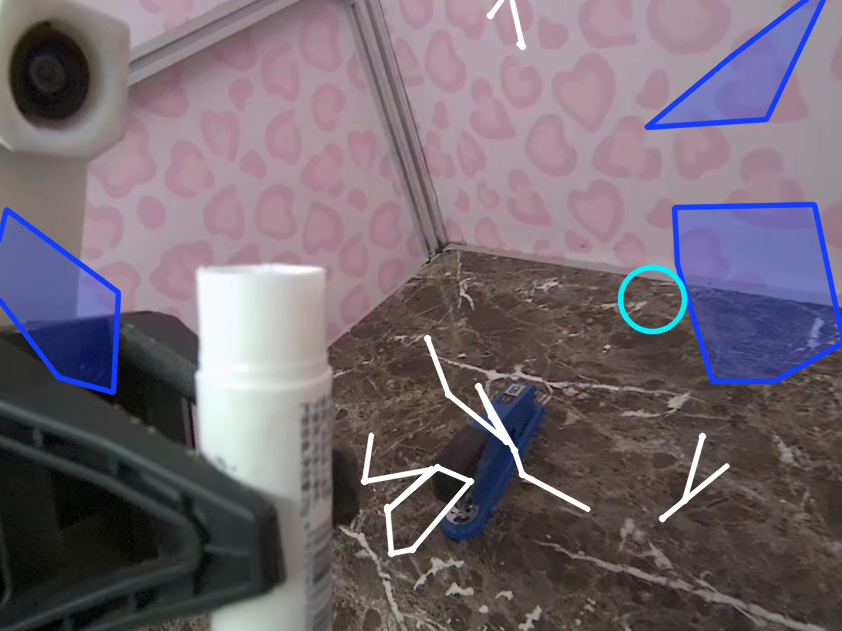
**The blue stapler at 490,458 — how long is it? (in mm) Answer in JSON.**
{"answer_mm": 143}

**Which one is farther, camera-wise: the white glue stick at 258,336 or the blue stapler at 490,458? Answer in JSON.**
{"answer": "blue stapler"}

